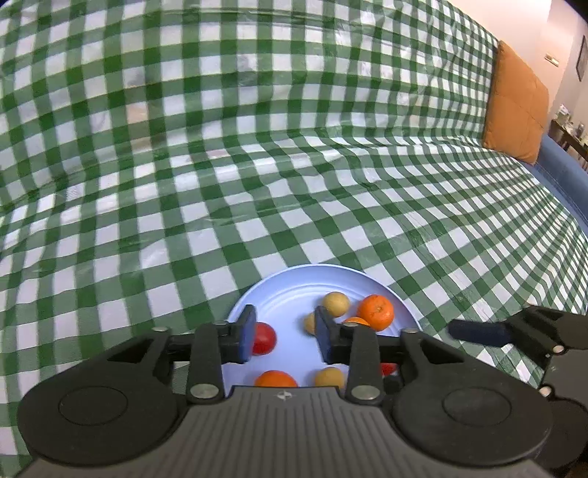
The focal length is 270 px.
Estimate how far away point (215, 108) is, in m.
0.395
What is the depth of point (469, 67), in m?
0.561
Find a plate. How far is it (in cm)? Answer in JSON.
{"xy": [286, 296], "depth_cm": 27.5}
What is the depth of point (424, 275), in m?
0.331
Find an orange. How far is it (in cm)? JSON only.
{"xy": [374, 309], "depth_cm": 25.1}
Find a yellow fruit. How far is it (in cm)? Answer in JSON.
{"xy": [335, 302], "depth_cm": 26.0}
